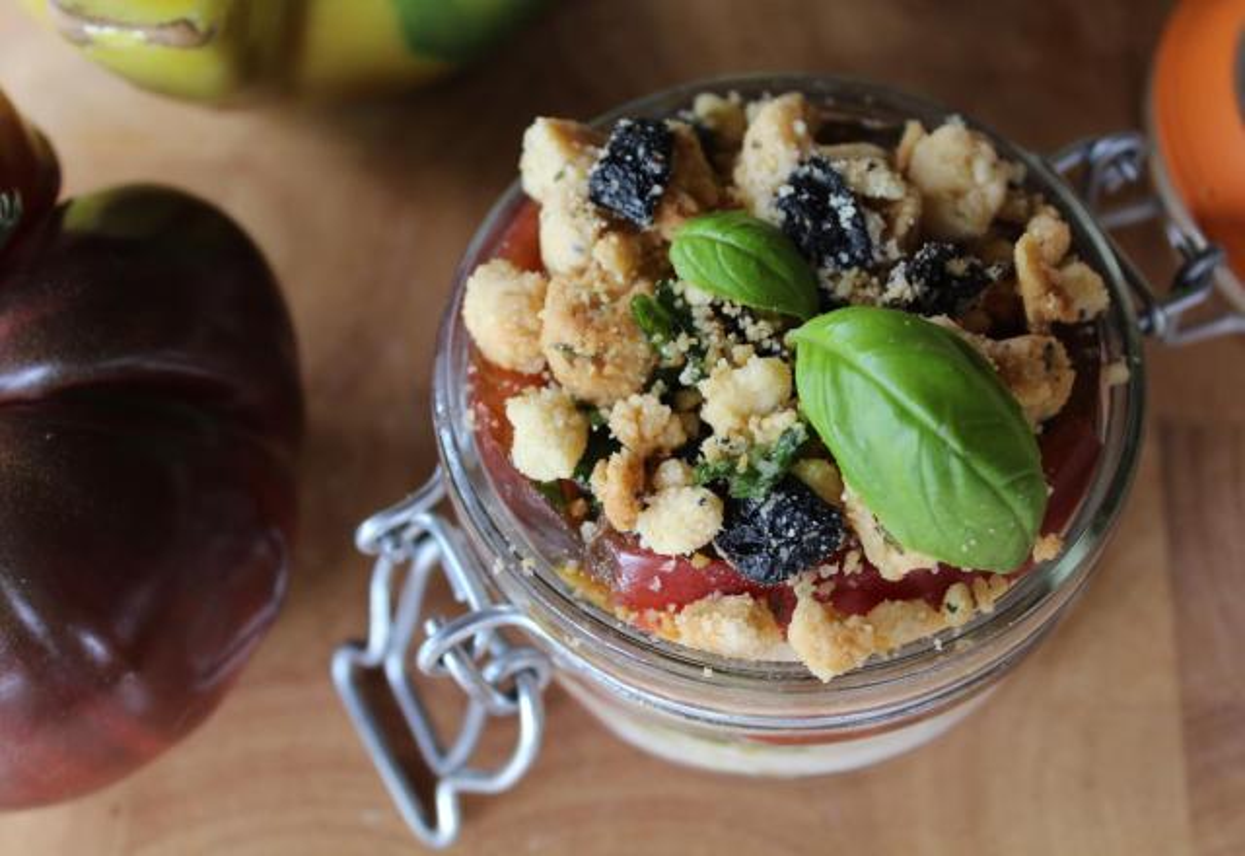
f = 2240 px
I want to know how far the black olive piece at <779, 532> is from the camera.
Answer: 11 in
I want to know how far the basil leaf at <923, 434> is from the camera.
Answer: 10 in
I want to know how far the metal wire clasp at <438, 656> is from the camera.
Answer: 13 in
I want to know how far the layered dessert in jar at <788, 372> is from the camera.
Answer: 11 in
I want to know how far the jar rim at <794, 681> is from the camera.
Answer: 12 in
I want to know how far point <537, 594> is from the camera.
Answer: 12 in
